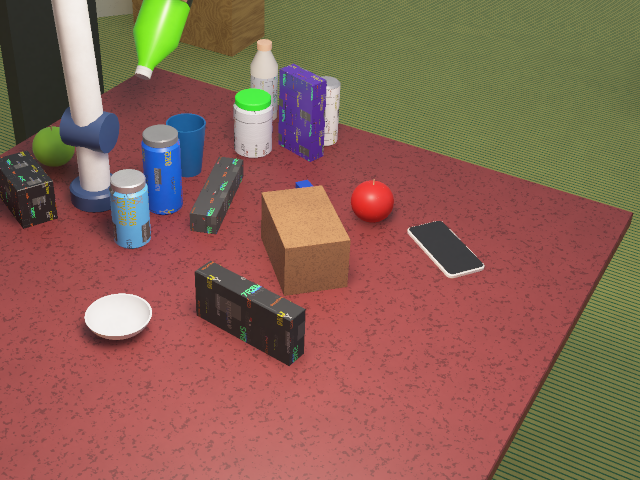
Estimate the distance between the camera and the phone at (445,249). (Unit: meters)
around 1.71 m
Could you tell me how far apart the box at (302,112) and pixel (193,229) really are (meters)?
around 0.34 m
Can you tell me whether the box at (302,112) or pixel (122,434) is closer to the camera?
pixel (122,434)
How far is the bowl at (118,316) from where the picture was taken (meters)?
around 1.54 m
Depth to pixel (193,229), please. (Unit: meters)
around 1.73 m
